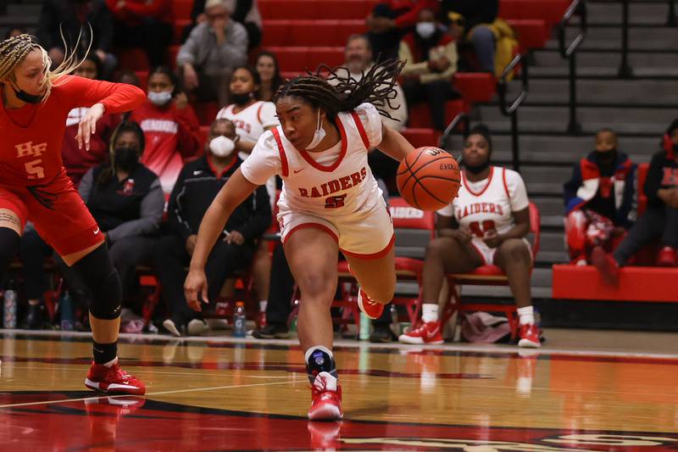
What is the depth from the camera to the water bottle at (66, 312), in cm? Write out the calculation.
Edges: (65, 290), (67, 330)
True span across the view ≈ 31.2 cm
Span in pixels = √((67 - 65)² + (330 - 290)²) = 40 px
Focal length ≈ 1910 px
Depth = focal length × true span / span in pixels = 1910 × 31.2 / 40 = 1489.8 cm
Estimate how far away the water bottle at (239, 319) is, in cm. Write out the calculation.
Edges: (240, 301), (239, 337)
True span across the view ≈ 27.0 cm
Span in pixels = √((240 - 239)² + (337 - 301)²) = 36 px
Depth = focal length × true span / span in pixels = 1910 × 27.0 / 36 = 1432.5 cm
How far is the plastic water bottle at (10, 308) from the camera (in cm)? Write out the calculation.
Edges: (8, 283), (8, 328)
True span across the view ≈ 35.8 cm
Span in pixels = 328 - 283 = 45 px
Depth = focal length × true span / span in pixels = 1910 × 35.8 / 45 = 1519.5 cm
